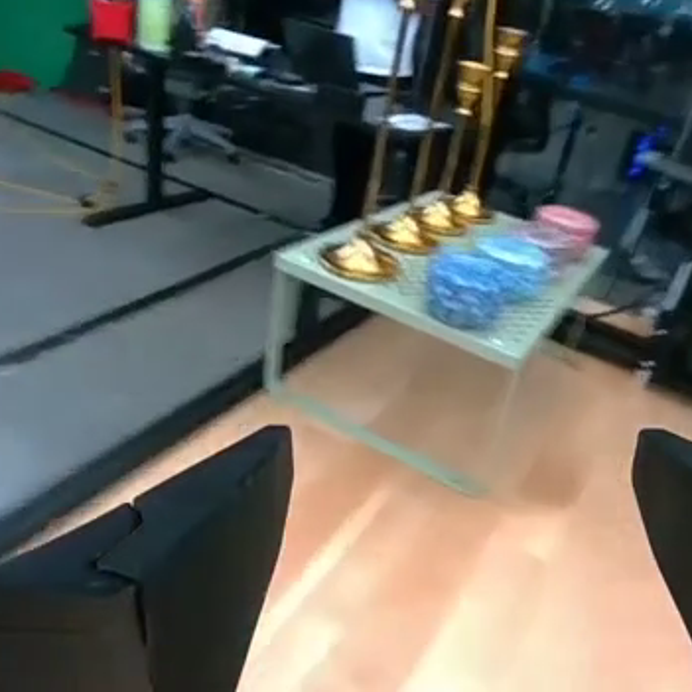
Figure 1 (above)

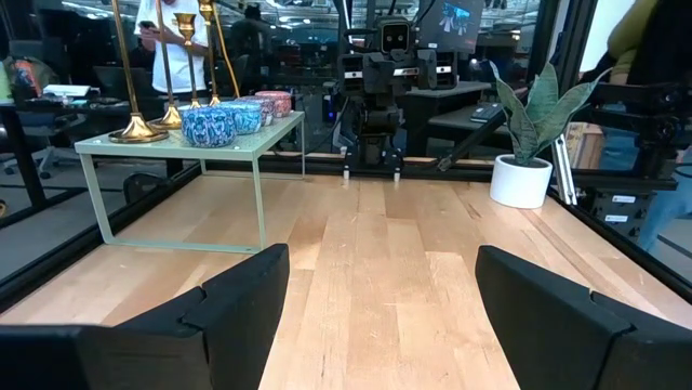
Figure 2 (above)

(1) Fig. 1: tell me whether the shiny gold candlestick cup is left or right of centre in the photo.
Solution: right
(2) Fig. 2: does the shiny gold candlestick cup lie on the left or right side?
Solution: left
